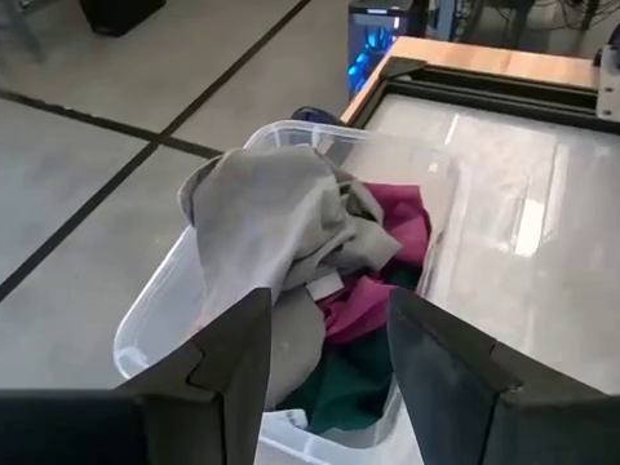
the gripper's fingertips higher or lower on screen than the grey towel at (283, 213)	Lower
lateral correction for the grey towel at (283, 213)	Left
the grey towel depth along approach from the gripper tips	19.0cm
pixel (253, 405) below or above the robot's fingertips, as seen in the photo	Below
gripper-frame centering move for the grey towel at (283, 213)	Left by 2.0cm / down by 3.2cm
